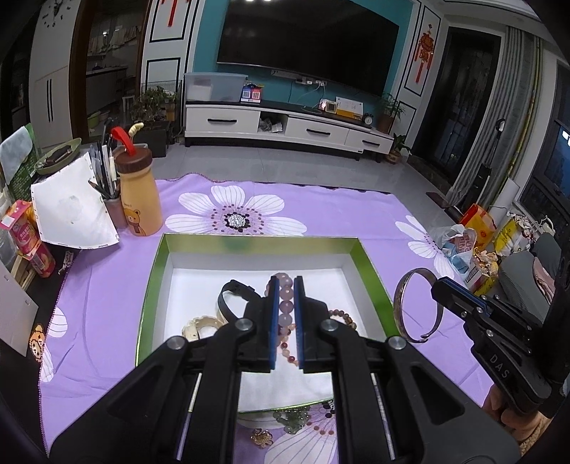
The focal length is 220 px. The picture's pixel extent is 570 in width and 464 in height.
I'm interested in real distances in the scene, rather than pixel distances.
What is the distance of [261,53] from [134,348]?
203.2 cm

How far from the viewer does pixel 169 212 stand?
0.381 m

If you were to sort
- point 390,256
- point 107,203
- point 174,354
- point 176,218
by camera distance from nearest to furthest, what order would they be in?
1. point 174,354
2. point 107,203
3. point 176,218
4. point 390,256

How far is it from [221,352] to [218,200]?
1.326ft

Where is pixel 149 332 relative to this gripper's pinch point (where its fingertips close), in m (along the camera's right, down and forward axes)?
(-0.135, 0.070, 0.038)

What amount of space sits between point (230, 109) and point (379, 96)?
5.117 ft

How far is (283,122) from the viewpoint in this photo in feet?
5.739

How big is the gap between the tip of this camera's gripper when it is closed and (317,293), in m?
0.198

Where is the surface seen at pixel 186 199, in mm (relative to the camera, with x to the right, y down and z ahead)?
(-203, -55, 417)

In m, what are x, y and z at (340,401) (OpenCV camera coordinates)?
(0.016, 0.050, 0.046)

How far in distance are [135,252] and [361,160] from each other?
2.265 m

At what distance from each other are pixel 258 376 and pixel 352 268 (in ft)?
0.676

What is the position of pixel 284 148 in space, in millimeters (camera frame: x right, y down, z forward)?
(0, -693, 1880)

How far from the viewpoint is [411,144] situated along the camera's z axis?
241.5cm

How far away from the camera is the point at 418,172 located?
2441 millimetres

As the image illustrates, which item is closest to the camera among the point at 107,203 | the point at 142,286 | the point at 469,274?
the point at 142,286

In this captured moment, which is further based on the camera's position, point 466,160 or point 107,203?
point 466,160

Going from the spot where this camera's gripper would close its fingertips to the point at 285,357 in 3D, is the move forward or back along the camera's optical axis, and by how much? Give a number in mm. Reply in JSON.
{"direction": "forward", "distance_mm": 98}

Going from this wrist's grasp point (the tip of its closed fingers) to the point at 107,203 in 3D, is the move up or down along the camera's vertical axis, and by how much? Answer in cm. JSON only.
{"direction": "up", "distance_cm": 7.3}

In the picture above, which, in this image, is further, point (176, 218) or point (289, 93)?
point (289, 93)

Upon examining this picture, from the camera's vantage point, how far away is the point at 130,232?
31.9 cm

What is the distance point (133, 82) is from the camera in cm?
225.3

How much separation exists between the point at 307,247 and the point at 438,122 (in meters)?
3.120

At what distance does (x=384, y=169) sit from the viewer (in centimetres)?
213.5

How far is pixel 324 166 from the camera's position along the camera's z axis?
5.869ft

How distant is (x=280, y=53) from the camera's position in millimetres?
1462

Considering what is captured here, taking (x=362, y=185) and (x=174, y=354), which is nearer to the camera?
(x=174, y=354)
